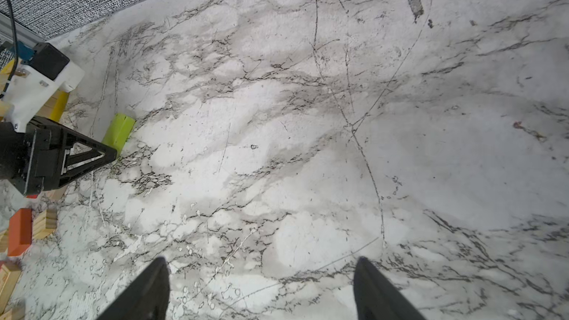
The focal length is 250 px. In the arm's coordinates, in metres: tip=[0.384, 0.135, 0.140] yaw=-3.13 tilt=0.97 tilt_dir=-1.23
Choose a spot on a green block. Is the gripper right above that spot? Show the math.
Green block: pixel (122, 123)
Going straight down, the gripper lands at: (325, 261)
Error right in the image: about -0.266 m
Error up in the image: about 0.165 m
Image right, in the arm's axes = (cos(yaw), sin(yaw)) = (cos(-3.13), sin(-3.13)) = (-1.000, -0.012)
Image up, in the arm's axes = (-sin(yaw), cos(yaw)) = (0.012, -1.000)
Move = error right * image right + error up * image up = -0.266 * (-1.000, -0.012) + 0.165 * (0.012, -1.000) = (0.268, -0.162) m
Goal = tip + move = (0.384, 0.135) + (0.268, -0.162) = (0.652, -0.027) m
Length of the move = sqrt(0.268^2 + (-0.162)^2) = 0.313 m
Lined up (within 0.02 m)? 0.313 >= 0.02, so no
